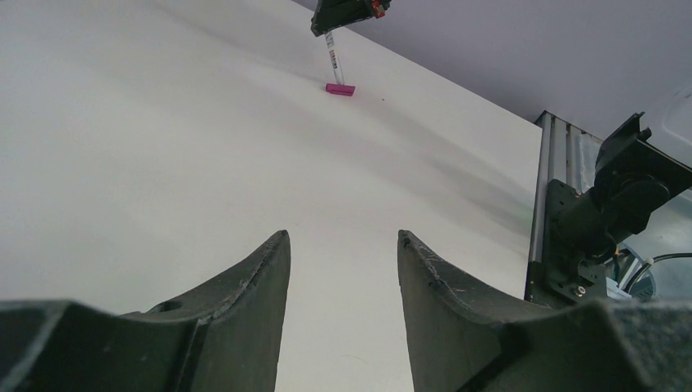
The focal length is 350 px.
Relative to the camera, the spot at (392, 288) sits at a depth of 0.317 m.
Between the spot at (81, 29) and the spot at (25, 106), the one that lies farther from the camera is the spot at (81, 29).
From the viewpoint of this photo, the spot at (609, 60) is 0.559 m away.
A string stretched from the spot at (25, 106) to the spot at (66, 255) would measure 0.182 m.
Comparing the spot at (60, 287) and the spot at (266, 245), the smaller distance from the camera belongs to the spot at (266, 245).
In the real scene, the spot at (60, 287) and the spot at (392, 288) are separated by 0.254 m, point to point.
